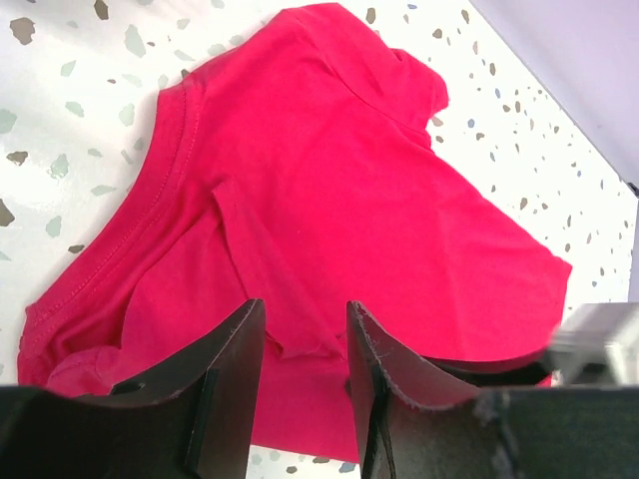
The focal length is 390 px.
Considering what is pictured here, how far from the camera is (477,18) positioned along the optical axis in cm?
50.7

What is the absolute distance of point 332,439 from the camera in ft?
1.138

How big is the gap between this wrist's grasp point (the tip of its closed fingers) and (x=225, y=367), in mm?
64

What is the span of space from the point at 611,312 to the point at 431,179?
29.0 cm

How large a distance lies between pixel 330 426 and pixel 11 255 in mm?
274

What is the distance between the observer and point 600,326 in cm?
15.1

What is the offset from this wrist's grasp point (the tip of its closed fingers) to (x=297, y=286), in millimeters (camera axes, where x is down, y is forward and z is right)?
(12, 174, -16)

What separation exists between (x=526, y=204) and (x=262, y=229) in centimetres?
41.9

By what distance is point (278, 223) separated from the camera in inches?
12.90

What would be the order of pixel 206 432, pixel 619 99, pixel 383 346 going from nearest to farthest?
pixel 206 432 < pixel 383 346 < pixel 619 99

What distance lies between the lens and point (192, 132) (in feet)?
0.876

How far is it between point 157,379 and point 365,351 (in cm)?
4.6

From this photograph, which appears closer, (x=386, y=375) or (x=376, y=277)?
(x=386, y=375)

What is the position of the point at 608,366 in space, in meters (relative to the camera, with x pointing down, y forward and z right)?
(0.044, 0.136, 0.100)

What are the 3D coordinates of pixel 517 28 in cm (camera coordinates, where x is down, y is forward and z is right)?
(-30.3, 54.3, 27.1)

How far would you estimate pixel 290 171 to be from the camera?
0.335m

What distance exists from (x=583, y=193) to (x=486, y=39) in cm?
32.3

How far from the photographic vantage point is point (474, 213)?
47.3 cm

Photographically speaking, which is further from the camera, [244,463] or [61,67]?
[61,67]

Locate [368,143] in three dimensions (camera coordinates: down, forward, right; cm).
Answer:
(-9.9, 38.7, 4.3)

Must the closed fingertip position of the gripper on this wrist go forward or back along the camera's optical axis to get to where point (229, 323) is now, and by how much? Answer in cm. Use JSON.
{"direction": "back", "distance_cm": 3.5}

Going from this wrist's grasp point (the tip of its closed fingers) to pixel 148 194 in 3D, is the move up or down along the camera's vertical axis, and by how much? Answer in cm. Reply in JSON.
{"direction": "up", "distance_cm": 5.7}

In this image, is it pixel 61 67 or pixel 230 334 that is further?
pixel 61 67

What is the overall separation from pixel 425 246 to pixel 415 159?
0.095 meters

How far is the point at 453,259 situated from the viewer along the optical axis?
0.449 meters

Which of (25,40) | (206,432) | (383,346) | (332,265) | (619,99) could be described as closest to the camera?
(206,432)

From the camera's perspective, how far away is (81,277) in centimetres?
24.3
